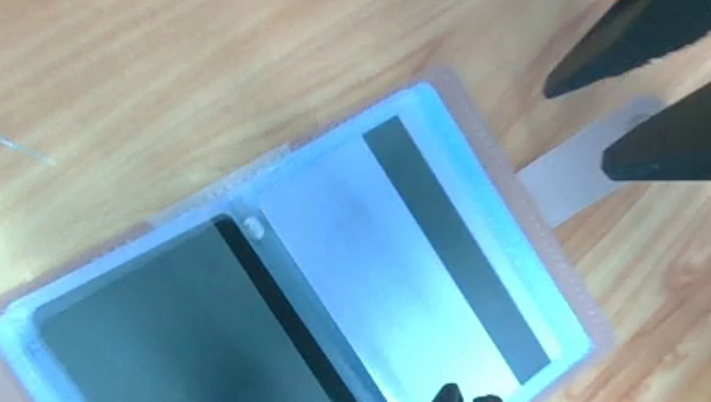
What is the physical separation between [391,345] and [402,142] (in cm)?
5.8

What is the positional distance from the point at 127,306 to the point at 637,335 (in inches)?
6.29

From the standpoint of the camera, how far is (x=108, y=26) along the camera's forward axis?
0.750ft

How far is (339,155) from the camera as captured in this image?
0.23m

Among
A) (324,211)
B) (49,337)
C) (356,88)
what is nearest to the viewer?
(49,337)

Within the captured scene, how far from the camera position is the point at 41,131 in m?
0.22

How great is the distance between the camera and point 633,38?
0.567 ft

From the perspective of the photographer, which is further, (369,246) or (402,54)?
(402,54)

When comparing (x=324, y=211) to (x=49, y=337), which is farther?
(x=324, y=211)

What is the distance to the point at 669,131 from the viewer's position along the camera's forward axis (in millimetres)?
198

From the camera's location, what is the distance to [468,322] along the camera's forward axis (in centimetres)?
22.7

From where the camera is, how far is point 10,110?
0.710 feet

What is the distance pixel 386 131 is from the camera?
9.18 inches

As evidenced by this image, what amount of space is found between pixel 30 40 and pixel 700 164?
16.8 cm

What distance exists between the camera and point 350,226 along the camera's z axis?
224 millimetres

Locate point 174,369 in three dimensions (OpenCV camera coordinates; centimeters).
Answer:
(-4.3, 4.1, 19.9)

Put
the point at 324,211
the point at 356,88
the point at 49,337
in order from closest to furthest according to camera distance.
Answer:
the point at 49,337, the point at 324,211, the point at 356,88

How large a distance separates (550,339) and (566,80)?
0.08 meters

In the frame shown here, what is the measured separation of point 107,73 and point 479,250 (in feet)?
0.36

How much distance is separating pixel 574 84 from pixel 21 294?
144 mm

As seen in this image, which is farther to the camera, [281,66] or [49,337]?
[281,66]

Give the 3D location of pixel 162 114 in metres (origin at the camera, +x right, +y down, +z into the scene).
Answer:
(-0.050, -0.022, 0.227)

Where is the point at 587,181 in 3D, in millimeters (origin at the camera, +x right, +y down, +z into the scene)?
(77, -7, 263)
